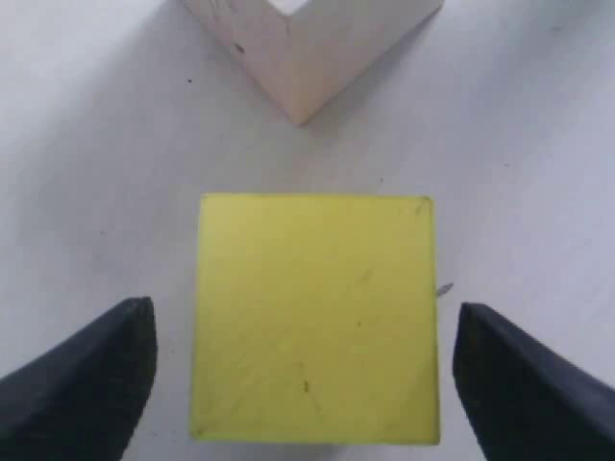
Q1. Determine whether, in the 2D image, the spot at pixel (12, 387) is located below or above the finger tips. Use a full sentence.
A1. The spot at pixel (12, 387) appears below the finger tips in the 2D image.

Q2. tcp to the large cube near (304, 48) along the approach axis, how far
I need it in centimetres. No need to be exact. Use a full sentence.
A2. The axial distance from the jaws to the large cube near (304, 48) is 4 centimetres.

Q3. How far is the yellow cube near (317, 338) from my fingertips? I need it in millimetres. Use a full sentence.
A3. The straight-line distance between the gripper tips and the yellow cube near (317, 338) is 9 millimetres.

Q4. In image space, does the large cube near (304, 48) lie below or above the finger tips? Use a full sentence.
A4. The large cube near (304, 48) appears above the finger tips in the image.

